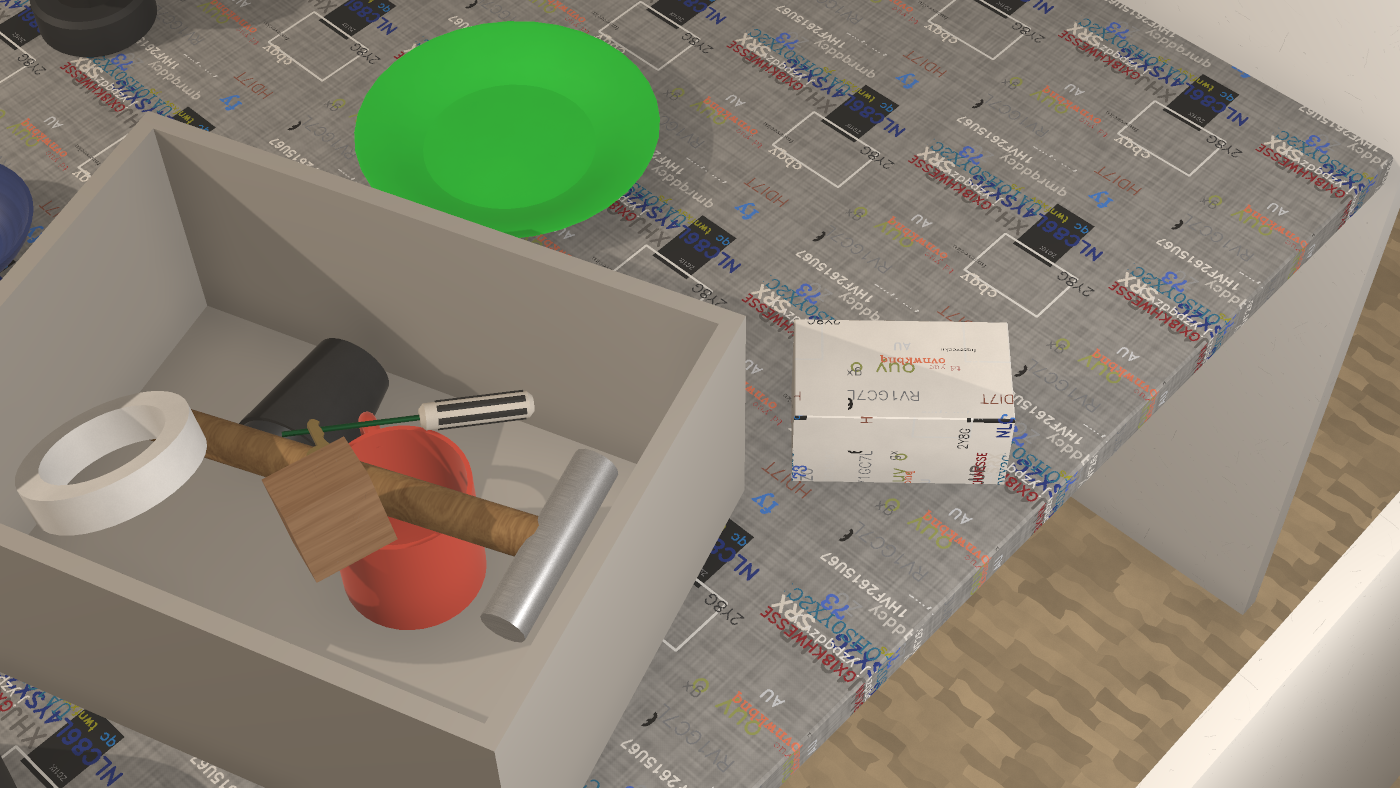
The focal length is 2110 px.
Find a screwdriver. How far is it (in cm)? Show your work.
Location: (454, 413)
Opposite edges: (322, 429), (533, 403)
Apparent span = sqrt((533 - 322)**2 + (429 - 403)**2) = 213 px
True span ~ 12.3 cm
Distance from the camera = focal length * true span / apparent span = 2110 * 12.3 / 213 = 121.8 cm
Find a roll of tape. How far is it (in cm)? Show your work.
Location: (122, 484)
Opposite edges: (27, 508), (195, 418)
Apparent span = sqrt((195 - 27)**2 + (508 - 418)**2) = 191 px
True span ~ 10.3 cm
Distance from the camera = focal length * true span / apparent span = 2110 * 10.3 / 191 = 113.8 cm
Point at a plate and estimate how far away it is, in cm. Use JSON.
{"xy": [509, 126], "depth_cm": 151.2}
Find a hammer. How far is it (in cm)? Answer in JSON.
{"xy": [458, 515], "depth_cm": 115.3}
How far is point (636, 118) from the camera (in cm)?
149.7
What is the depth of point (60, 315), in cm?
125.6
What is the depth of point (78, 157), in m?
1.504
